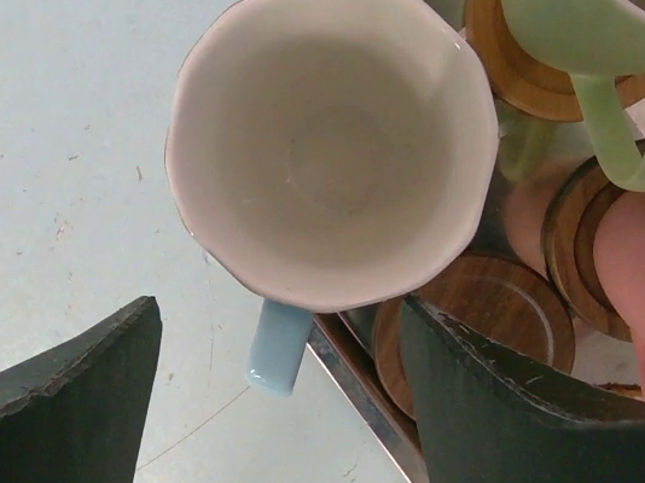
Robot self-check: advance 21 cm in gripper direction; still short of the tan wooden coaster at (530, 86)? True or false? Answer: false
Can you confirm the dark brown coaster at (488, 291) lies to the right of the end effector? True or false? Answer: true
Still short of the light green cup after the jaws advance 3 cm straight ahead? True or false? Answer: true
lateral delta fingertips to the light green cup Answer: 8.2 cm right.
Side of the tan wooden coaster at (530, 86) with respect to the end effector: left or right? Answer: Easy: right.
